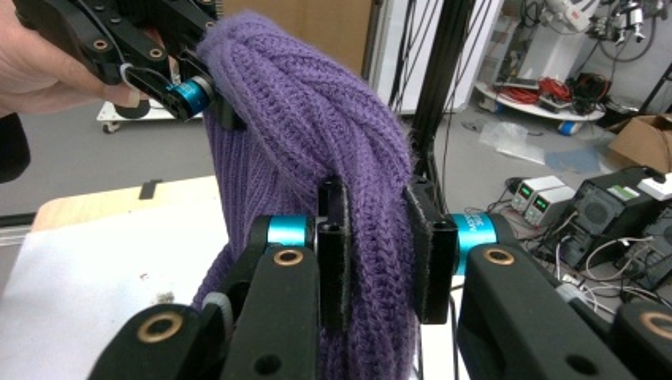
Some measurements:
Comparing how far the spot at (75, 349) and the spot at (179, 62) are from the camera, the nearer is the spot at (179, 62).
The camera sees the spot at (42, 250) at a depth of 0.445 m.
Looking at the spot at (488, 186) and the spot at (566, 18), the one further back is the spot at (566, 18).
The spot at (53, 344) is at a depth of 0.354 m.
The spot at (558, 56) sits 2.495 m from the camera.
